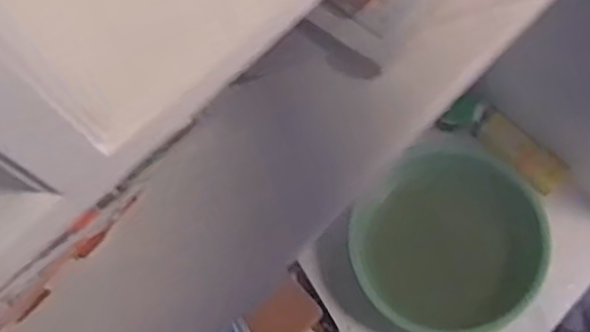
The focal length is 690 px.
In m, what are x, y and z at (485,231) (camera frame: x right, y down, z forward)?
(0.286, 0.099, 1.024)

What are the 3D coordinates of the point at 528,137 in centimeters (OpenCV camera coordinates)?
(36.2, -4.5, 104.8)

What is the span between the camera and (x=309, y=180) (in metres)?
0.497

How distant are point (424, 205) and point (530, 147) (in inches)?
7.62

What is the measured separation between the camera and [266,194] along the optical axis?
0.493 meters

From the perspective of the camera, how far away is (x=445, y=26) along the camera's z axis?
1.629 feet

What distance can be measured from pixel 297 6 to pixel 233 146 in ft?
0.831

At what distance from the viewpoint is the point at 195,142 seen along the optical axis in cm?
48.4

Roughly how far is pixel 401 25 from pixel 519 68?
54.5 centimetres

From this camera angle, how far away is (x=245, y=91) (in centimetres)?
49.3

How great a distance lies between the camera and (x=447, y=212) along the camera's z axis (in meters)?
1.034

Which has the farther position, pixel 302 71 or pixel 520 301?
pixel 520 301

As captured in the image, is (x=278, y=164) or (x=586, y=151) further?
(x=586, y=151)

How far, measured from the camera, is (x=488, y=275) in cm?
102.3

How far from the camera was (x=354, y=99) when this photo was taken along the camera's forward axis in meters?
0.491

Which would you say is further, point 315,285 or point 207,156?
point 315,285

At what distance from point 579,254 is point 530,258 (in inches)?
3.64

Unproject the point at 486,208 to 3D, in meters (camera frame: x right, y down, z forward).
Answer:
(0.287, 0.064, 1.019)

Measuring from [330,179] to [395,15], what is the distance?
12.6 cm

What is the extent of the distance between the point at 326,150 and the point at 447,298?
613 mm

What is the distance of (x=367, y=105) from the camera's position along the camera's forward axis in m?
0.490
